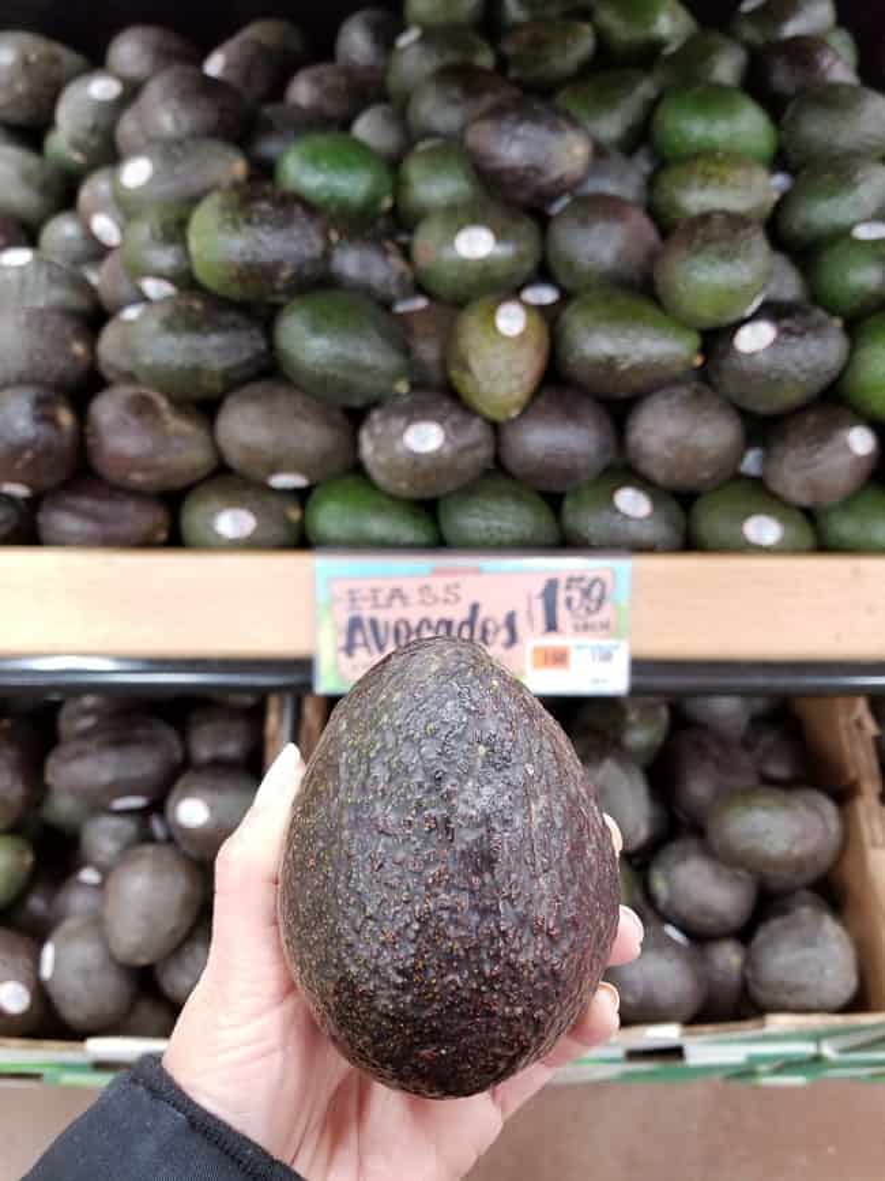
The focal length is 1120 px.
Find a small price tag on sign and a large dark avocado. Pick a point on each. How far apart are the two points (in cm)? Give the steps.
Small price tag on sign: pixel (482, 609), depth ≈ 55.6 cm
Large dark avocado: pixel (447, 876), depth ≈ 34.3 cm
Gap in the image plane ≈ 8.0 cm
Depth gap = 55.6 - 34.3 = 21.3 cm
Distance = sqrt(gap in the image plane^2 + depth gap^2) = sqrt(8.0^2 + 21.3^2) = 22.8 cm
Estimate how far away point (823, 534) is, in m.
0.60
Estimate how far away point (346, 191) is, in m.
0.63
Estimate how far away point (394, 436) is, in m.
0.59
